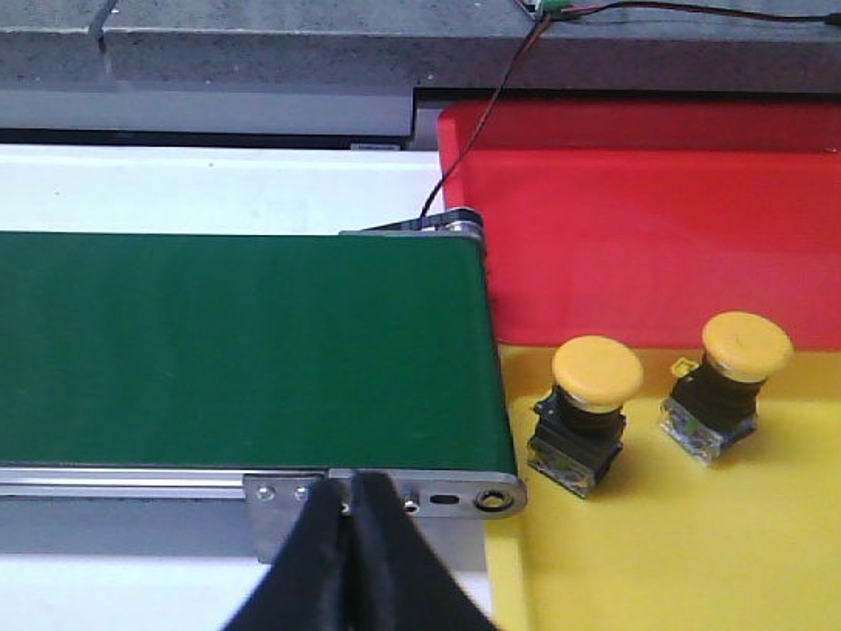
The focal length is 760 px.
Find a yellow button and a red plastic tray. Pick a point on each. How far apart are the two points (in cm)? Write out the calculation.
Yellow button: pixel (595, 368), depth ≈ 33.3 cm
Red plastic tray: pixel (645, 215), depth ≈ 53.5 cm
Difference in the image plane ≈ 13.9 cm
Depth difference = 53.5 - 33.3 = 20.2 cm
Total distance = sqrt(difference in the image plane^2 + depth difference^2) = sqrt(13.9^2 + 20.2^2) = 24.5 cm
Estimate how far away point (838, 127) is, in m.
0.569
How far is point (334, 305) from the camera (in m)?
0.374
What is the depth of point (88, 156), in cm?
59.6
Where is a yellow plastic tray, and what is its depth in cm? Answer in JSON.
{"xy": [682, 593], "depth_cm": 34.1}
